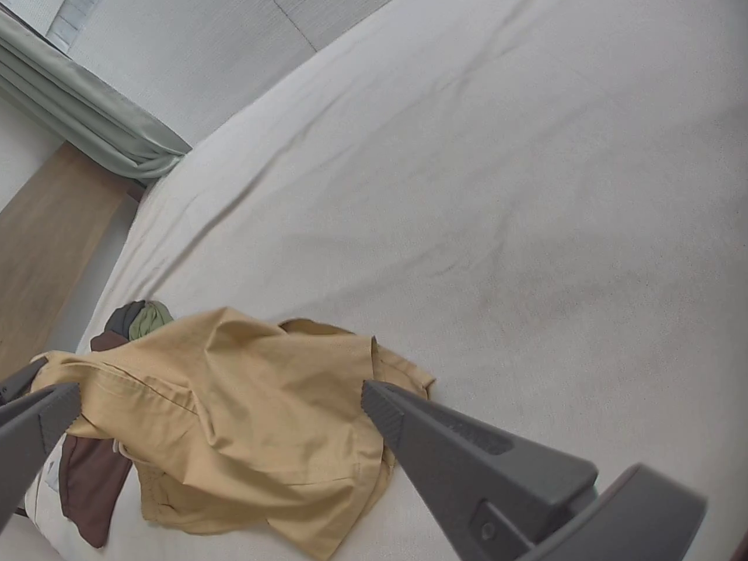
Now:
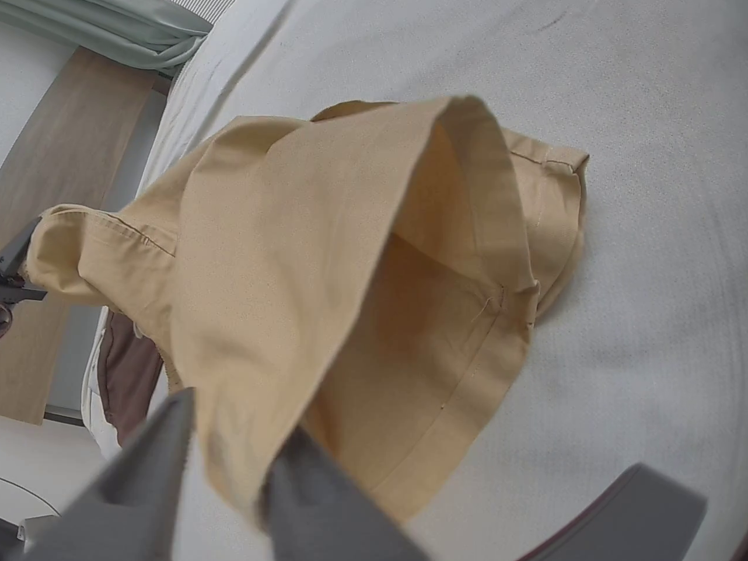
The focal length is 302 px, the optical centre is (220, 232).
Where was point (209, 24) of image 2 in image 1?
[187, 147]
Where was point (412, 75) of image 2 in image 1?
[345, 287]
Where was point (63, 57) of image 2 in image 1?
[50, 148]
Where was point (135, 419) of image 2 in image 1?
[101, 516]
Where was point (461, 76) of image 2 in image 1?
[376, 298]
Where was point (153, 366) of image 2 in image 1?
[121, 470]
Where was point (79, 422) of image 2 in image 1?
[22, 512]
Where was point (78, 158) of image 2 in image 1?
[49, 251]
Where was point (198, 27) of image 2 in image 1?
[177, 147]
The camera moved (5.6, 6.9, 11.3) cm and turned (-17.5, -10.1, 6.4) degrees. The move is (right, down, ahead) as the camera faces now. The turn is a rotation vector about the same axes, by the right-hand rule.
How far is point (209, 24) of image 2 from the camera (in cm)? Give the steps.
In image 1: (187, 147)
Lens distortion: too large to triangulate
Depth by eye ≈ 113.2 cm
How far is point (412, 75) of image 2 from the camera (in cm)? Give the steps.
In image 1: (345, 287)
Lens distortion: too large to triangulate
Depth by eye ≈ 20.1 cm
